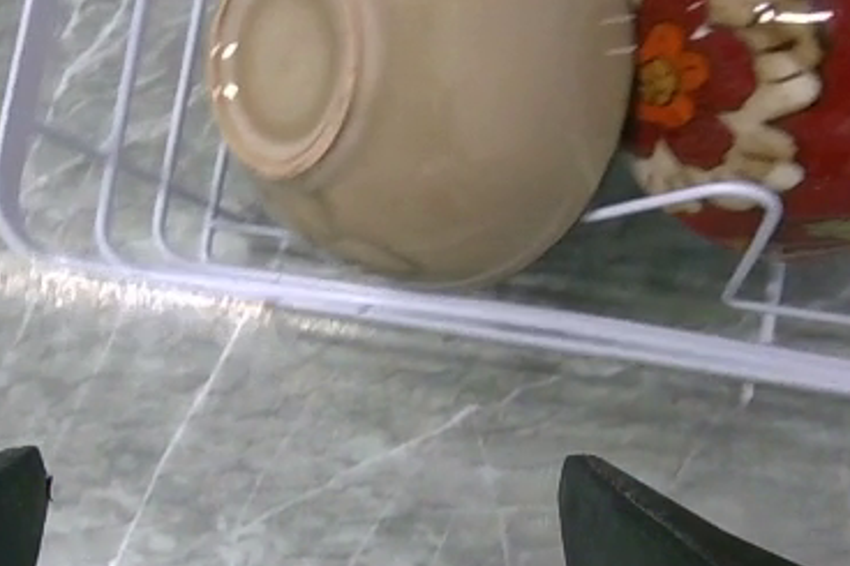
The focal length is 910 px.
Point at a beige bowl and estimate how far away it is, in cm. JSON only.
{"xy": [421, 35], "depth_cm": 18.6}
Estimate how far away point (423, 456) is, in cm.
29.9
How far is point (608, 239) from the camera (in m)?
0.289
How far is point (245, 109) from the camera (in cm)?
21.7
